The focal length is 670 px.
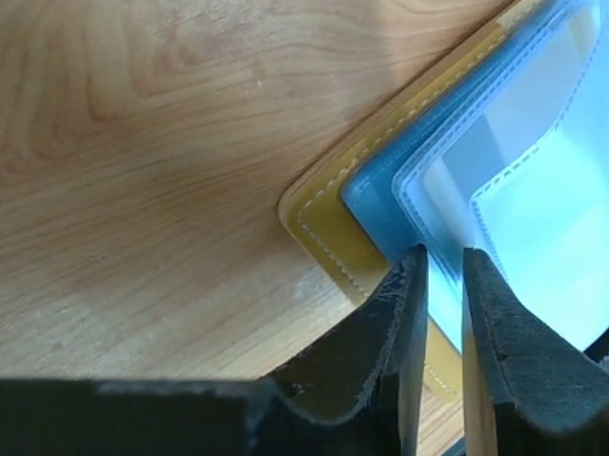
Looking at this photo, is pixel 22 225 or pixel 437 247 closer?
pixel 22 225

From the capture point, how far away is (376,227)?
13.3 centimetres

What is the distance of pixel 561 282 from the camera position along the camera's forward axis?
17.3cm

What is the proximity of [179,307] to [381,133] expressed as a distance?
49 millimetres

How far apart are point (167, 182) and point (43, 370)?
0.04 metres

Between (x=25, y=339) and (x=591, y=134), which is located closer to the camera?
(x=25, y=339)

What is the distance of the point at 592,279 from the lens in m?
0.18

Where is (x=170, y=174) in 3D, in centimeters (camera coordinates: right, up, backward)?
(-2.1, 0.9, -11.3)

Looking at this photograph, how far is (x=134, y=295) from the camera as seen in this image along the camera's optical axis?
0.12 meters

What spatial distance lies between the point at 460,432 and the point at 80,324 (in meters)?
0.14

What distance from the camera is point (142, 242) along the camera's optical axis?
0.387 ft

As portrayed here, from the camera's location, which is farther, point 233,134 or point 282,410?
point 233,134

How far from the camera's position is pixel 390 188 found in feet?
0.43

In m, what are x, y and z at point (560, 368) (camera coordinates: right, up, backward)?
(0.031, -0.017, -0.078)

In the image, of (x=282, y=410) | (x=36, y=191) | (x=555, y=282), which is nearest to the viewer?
(x=282, y=410)

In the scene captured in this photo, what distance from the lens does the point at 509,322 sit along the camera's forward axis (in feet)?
0.31

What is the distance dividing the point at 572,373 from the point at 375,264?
67 mm

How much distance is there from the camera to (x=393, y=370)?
3.24 inches

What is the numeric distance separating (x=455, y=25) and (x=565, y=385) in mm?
77

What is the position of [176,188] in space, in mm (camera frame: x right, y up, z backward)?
(-20, 7, -115)

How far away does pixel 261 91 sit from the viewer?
11.2 cm

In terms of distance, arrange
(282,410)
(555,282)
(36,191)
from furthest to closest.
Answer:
(555,282), (36,191), (282,410)

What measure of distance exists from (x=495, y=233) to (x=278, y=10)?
7.4 centimetres
